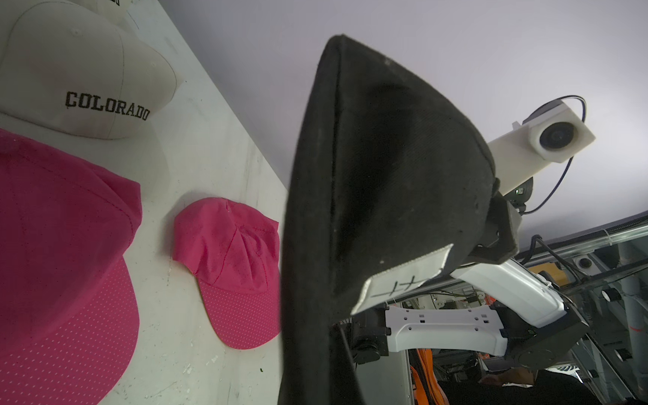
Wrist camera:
nearer the camera, the spot at pixel (258, 110) or the spot at pixel (83, 134): The spot at pixel (83, 134)
nearer the camera, the spot at pixel (102, 139) or the spot at pixel (600, 171): The spot at pixel (102, 139)
nearer the camera, the spot at pixel (78, 332) or the spot at pixel (376, 127): The spot at pixel (376, 127)
the spot at pixel (396, 176) depth from viewpoint: 8.2 centimetres
the spot at pixel (600, 171) to the spot at pixel (396, 176) straight line: 79.5 centimetres
